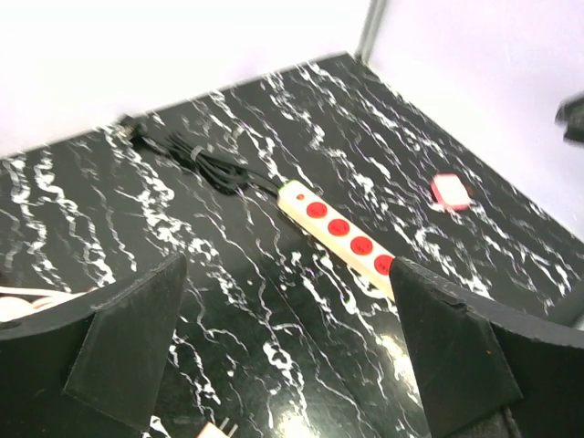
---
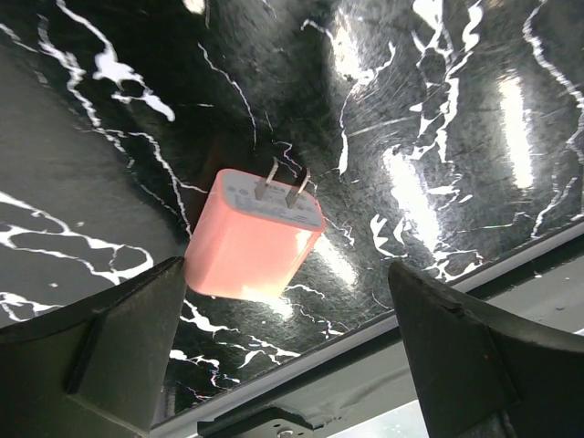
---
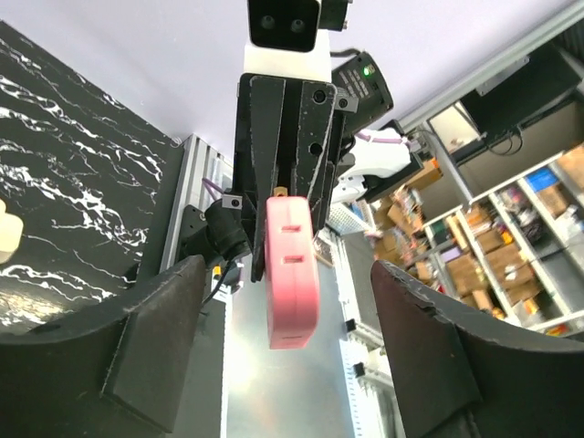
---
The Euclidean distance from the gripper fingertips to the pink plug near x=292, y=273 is 2cm.
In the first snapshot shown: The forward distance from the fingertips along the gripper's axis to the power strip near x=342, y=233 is 26cm.
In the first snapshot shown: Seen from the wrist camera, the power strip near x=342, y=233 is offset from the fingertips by 8cm to the right.
